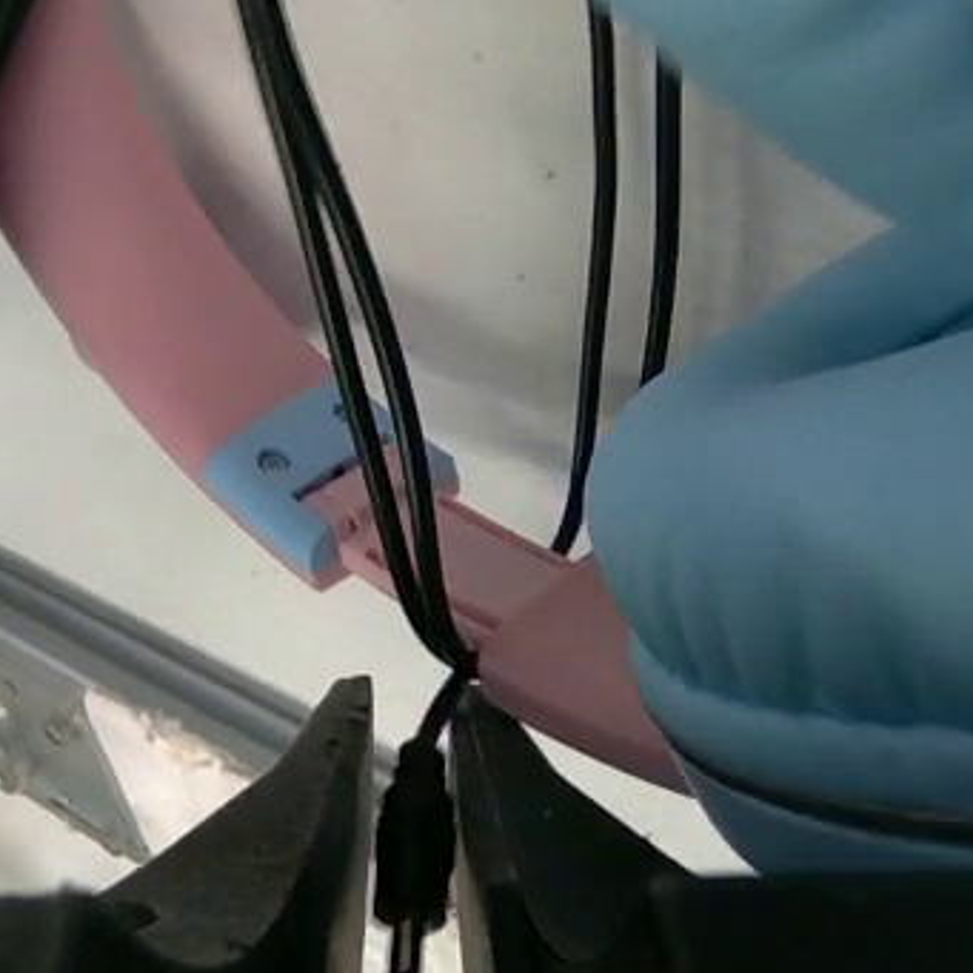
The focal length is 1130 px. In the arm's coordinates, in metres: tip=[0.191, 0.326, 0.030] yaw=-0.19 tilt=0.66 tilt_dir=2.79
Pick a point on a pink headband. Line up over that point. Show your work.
Pink headband: at (166, 318)
Spot straight below the gripper: (573, 539)
Gap right in the picture ≈ -0.052 m
Gap up in the picture ≈ 0.034 m
Picture right, in the arm's axes = (cos(yaw), sin(yaw)) = (cos(-0.19), sin(-0.19)) = (0.982, -0.189)
Picture up, in the arm's axes = (-sin(yaw), cos(yaw)) = (0.189, 0.982)
Move = gap right × picture right + gap up × picture up = -0.052 × (0.982, -0.189) + 0.034 × (0.189, 0.982) = (-0.045, 0.043) m
Goal = tip + move = (0.191, 0.326) + (-0.045, 0.043) = (0.146, 0.369) m
Length of the move = √((-0.045)² + 0.043²) = 0.062 m
Lined up already (within 0.02 m)? 0.062 ≥ 0.02, so no
